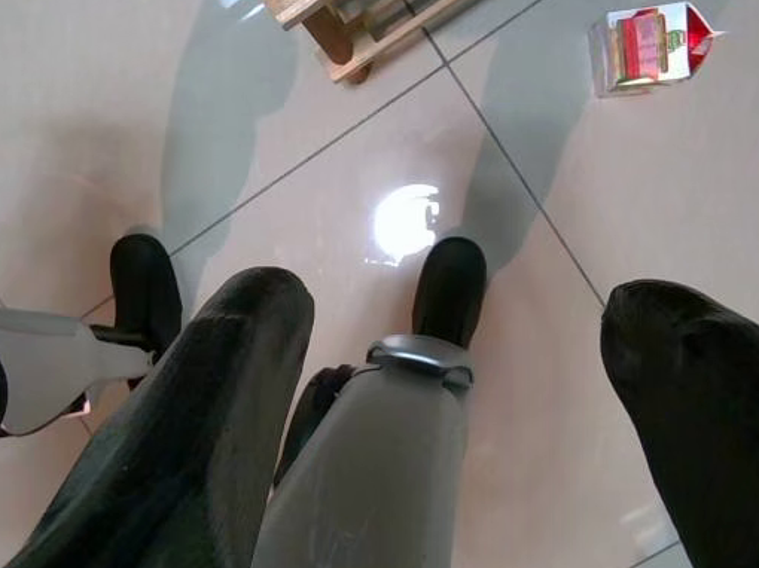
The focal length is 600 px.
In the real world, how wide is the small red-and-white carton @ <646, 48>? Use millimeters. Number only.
71
